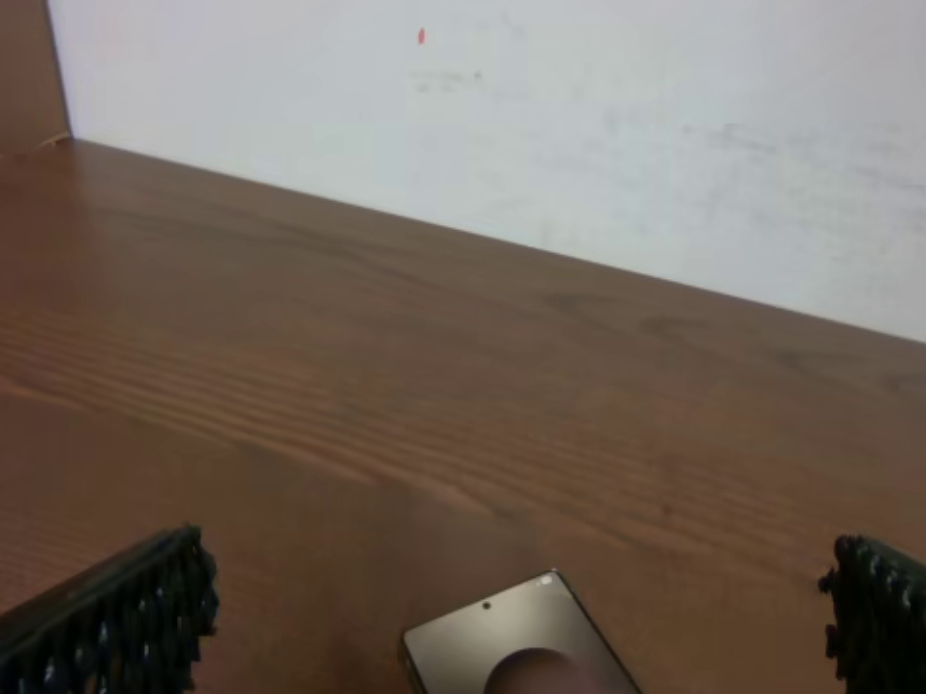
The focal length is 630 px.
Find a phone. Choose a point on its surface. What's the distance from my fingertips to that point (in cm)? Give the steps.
Where the fingertips would meet: pixel (527, 569), depth ≈ 9.5 cm
Phone: pixel (517, 644), depth ≈ 25.4 cm
Ahead = object depth − fingertip depth = 25.4 − 9.5 = 15.9 cm
Right of the fingertips ≈ -0.6 cm
Down from the fingertips ≈ 8.7 cm
Straight-line distance = √(ahead² + right² + down²) = √(15.9² + (-0.6)² + 8.7²) = 18.1 cm
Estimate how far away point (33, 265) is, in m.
0.432
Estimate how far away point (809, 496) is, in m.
0.384
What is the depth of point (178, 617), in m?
0.086
